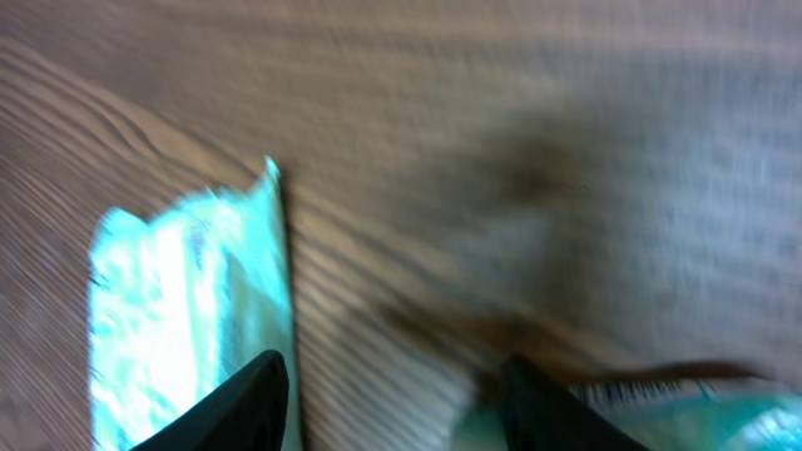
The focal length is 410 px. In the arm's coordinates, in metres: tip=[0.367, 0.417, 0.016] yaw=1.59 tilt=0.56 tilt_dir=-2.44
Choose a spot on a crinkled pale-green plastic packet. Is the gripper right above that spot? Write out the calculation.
Crinkled pale-green plastic packet: pixel (191, 307)
Spot straight below the gripper: (425, 347)
Offset right in the image ≈ -0.065 m
Offset up in the image ≈ 0.010 m
Image right, in the arm's axes = (cos(yaw), sin(yaw)) = (cos(1.59), sin(1.59)) = (-0.019, 1.000)
Image up, in the arm's axes = (-sin(yaw), cos(yaw)) = (-1.000, -0.019)
Move = offset right · image right + offset up · image up = -0.065 · (-0.019, 1.000) + 0.010 · (-1.000, -0.019) = (-0.009, -0.065) m
New position = tip + move = (0.367, 0.417) + (-0.009, -0.065) = (0.358, 0.352) m
Length of the move = √((-0.009)² + (-0.065)²) = 0.066 m
Lined up (within 0.02 m)? 0.066 ≥ 0.02, so no
